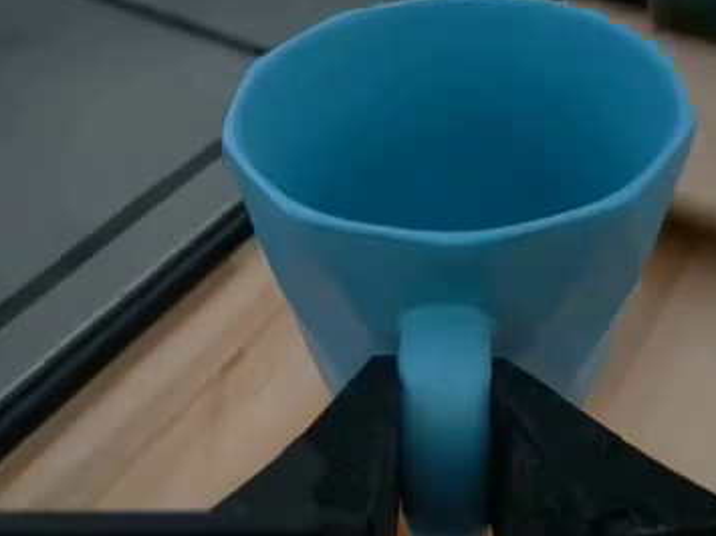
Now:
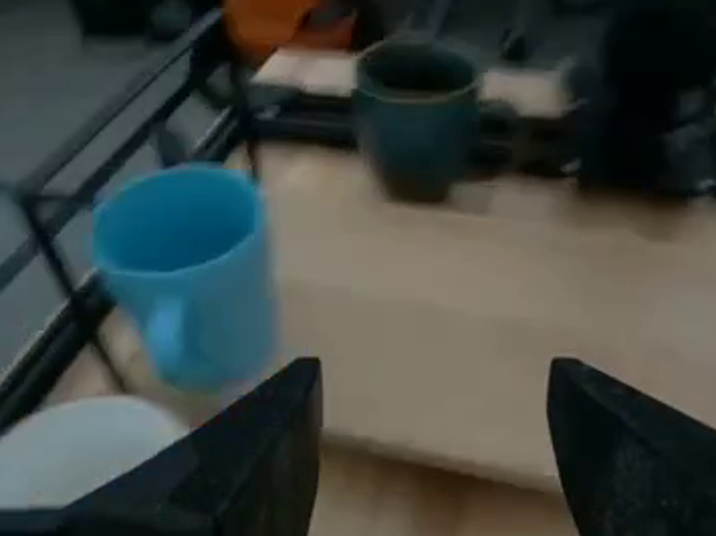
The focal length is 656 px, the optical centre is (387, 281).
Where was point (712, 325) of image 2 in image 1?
out of view
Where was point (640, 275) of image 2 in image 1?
out of view
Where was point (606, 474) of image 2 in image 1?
on the gripper
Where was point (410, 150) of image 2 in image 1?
[697, 0]
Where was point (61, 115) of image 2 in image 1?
out of view
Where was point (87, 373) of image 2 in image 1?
hidden
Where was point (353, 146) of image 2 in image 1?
[634, 6]
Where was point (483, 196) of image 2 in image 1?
out of view
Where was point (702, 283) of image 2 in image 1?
out of view
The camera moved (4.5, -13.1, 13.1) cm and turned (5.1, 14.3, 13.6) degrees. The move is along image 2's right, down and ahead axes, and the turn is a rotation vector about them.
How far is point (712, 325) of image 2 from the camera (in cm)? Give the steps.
In image 1: out of view, so can't triangulate
Depth ≈ 38.8 cm
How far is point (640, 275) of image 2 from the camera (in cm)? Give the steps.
In image 1: out of view, so can't triangulate
Depth ≈ 41.9 cm
